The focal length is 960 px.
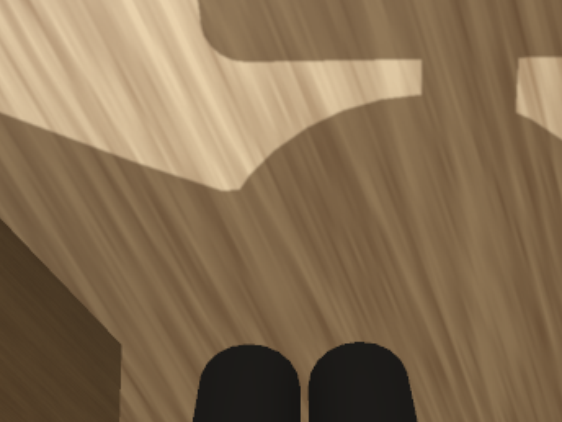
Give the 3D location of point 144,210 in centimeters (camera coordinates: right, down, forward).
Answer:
(-2.6, 0.0, 18.6)

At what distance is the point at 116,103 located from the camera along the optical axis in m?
0.174

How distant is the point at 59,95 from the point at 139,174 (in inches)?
0.83

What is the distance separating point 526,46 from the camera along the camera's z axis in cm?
17.7

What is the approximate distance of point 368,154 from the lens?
18.5 cm

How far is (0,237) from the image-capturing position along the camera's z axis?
17.8cm

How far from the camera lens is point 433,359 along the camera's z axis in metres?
0.215

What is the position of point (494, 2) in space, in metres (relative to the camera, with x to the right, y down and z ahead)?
(0.039, -0.038, 0.172)

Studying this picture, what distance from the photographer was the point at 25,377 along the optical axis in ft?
0.527

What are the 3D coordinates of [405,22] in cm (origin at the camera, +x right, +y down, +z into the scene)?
(2.3, -3.4, 17.2)

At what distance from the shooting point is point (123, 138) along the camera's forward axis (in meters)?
0.177

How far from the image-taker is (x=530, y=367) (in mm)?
220

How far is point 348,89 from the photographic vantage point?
17.8cm
